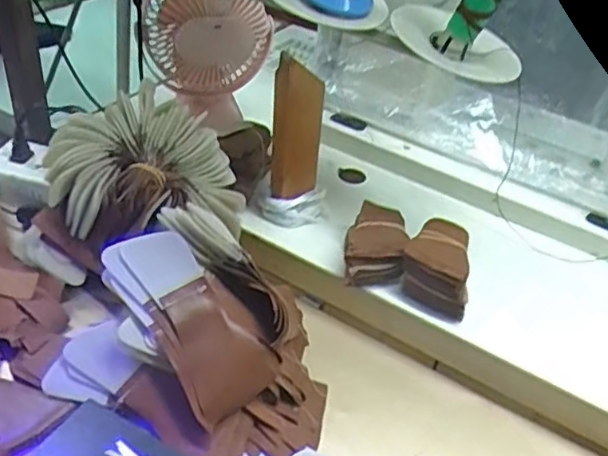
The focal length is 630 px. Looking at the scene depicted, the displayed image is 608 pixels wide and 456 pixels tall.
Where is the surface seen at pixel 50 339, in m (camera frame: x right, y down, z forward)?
(-0.222, 0.097, 0.551)

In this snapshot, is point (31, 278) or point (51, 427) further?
point (31, 278)

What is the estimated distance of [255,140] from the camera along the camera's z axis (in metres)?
0.694

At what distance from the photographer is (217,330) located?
1.637 ft

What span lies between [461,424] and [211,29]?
0.503 metres

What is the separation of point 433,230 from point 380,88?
0.269m

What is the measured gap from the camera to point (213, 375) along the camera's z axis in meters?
0.489

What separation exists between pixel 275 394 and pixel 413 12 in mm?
386

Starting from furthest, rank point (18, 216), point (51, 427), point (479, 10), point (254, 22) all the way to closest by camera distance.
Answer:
point (254, 22) > point (18, 216) > point (479, 10) > point (51, 427)

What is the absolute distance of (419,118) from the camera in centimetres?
81.4

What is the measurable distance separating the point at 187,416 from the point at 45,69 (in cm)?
51.6

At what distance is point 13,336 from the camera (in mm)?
543

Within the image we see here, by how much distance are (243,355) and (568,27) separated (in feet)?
1.765

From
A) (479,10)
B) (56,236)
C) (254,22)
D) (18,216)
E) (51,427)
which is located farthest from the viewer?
(254,22)

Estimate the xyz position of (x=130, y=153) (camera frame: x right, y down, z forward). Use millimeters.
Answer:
(-164, -71, 596)

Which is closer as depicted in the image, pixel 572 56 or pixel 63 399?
pixel 63 399

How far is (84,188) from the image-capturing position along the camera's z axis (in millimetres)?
581

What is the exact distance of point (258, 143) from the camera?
69.6 centimetres

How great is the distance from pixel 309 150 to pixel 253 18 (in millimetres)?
205

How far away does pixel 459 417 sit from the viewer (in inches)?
21.89

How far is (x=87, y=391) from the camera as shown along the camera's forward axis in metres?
0.505

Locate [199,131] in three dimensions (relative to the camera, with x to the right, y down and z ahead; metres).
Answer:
(-0.106, -0.098, 0.639)
